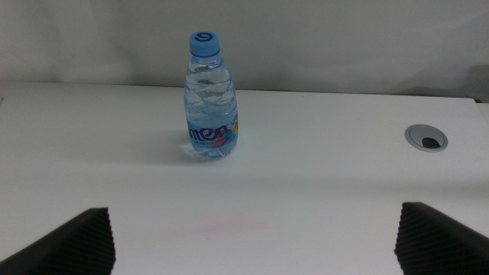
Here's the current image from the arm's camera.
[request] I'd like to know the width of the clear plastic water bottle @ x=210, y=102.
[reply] Roughly 6.0 cm.
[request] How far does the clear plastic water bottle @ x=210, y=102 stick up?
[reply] It's 16.4 cm tall.
